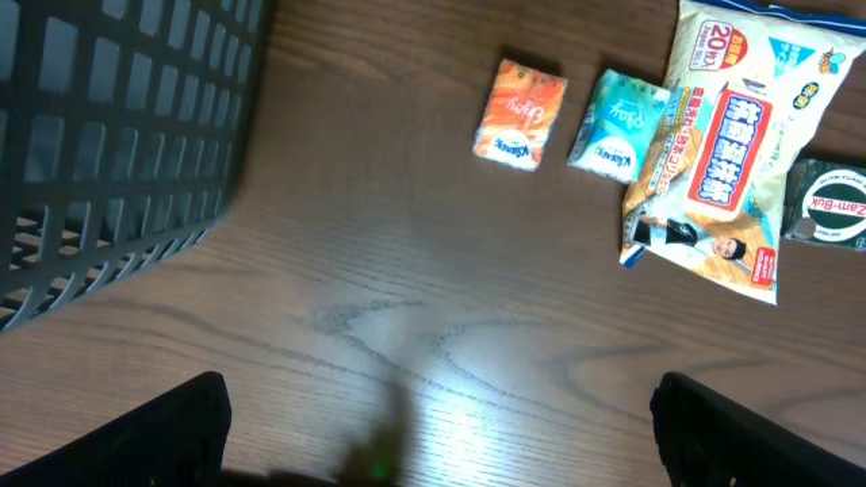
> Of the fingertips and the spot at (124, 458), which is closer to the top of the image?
the fingertips
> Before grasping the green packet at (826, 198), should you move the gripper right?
yes
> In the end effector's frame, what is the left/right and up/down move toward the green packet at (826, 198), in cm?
right by 30.1 centimetres / down by 4.4 centimetres
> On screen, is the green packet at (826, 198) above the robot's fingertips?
yes
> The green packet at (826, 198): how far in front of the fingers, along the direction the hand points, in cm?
24.8 centimetres
